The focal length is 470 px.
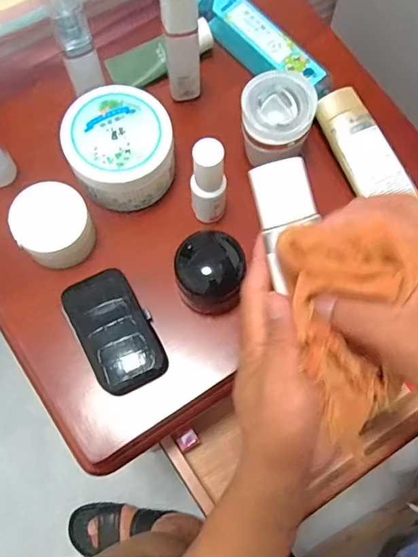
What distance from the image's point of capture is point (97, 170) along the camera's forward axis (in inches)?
16.42

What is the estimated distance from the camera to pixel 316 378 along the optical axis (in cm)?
28.9

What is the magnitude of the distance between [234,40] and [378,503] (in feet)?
2.464

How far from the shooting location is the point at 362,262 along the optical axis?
0.273 m

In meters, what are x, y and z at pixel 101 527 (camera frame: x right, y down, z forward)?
(-0.186, 0.431, 0.770)

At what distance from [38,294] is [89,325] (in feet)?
0.195

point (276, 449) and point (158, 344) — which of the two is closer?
point (276, 449)

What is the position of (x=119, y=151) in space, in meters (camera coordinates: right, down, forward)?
(-0.077, -0.107, 0.423)

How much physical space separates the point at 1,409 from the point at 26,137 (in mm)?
626

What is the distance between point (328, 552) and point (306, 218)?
633mm

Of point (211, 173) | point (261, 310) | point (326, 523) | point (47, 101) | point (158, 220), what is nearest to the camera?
point (261, 310)

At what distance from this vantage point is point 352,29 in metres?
0.768

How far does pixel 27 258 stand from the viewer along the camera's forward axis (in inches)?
17.34

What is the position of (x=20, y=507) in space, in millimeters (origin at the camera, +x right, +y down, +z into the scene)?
(-350, 425, 836)

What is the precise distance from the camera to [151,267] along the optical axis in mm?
474

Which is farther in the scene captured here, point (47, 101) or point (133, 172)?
point (47, 101)

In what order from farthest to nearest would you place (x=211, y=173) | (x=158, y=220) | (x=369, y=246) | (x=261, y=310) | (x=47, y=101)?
1. (x=47, y=101)
2. (x=158, y=220)
3. (x=211, y=173)
4. (x=261, y=310)
5. (x=369, y=246)

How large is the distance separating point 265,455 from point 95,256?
26.4cm

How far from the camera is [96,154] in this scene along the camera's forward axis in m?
0.421

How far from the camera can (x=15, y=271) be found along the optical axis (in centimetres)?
43.9

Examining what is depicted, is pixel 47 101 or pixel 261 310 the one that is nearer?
pixel 261 310

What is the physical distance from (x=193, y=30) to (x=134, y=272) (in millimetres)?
218

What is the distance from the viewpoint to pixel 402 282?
266 mm
